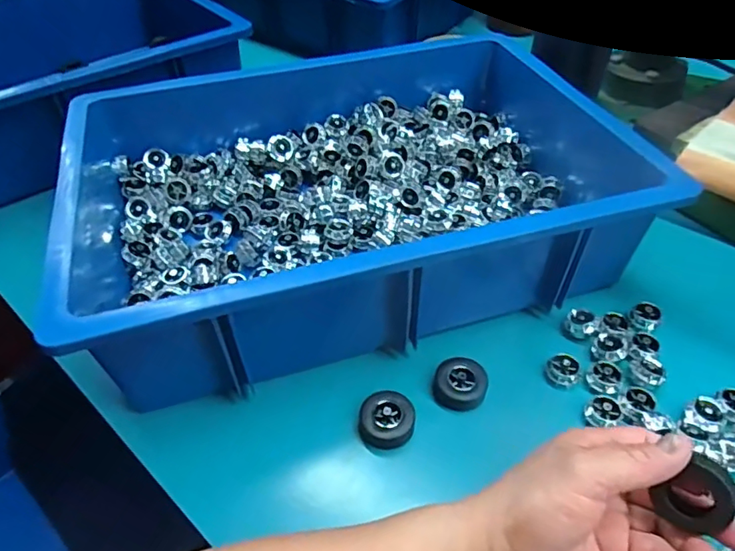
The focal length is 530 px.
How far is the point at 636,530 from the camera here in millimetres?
283

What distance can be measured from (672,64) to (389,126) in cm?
35.5

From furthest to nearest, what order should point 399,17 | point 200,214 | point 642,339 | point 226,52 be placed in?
point 399,17
point 226,52
point 200,214
point 642,339

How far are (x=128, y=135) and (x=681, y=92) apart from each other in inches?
23.84

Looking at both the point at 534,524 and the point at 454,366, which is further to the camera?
the point at 454,366

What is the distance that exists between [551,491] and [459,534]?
0.163 ft

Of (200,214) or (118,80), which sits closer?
(200,214)

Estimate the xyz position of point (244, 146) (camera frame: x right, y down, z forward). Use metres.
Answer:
(-0.130, -0.136, 0.559)

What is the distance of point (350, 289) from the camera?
1.097 ft

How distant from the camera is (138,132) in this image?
521 mm

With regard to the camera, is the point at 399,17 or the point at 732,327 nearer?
the point at 732,327

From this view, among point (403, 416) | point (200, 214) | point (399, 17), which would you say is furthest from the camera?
point (399, 17)

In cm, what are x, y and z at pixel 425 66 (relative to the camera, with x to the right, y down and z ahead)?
(6.5, -23.7, 59.8)

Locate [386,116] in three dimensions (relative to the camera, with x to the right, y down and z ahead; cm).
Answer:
(2.1, -17.3, 57.5)

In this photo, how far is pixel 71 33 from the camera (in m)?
1.03

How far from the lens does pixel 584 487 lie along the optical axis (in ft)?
0.82

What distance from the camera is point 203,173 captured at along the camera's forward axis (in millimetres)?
532

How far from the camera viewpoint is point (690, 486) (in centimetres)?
27.6

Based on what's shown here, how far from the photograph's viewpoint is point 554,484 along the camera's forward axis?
25.2 cm

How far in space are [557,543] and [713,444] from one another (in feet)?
0.51

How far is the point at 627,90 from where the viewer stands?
618mm

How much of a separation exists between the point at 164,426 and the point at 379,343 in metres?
0.18

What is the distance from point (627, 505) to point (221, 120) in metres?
0.49
